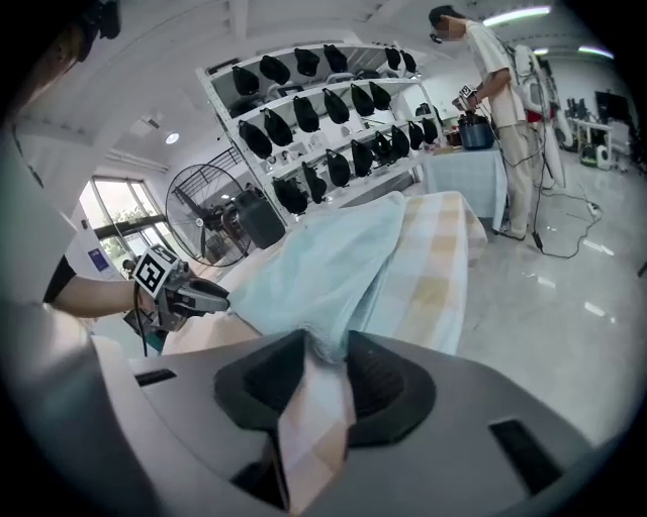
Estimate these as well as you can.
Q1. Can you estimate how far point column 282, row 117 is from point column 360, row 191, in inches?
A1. roughly 32.2 inches

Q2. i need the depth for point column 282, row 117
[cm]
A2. About 87.4 centimeters.

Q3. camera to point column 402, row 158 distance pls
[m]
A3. About 1.123 meters.

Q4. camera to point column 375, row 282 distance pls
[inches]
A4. The depth is 6.5 inches.

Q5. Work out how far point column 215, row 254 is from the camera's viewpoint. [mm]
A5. Depth: 4492 millimeters.

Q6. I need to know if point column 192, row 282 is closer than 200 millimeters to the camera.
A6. No.

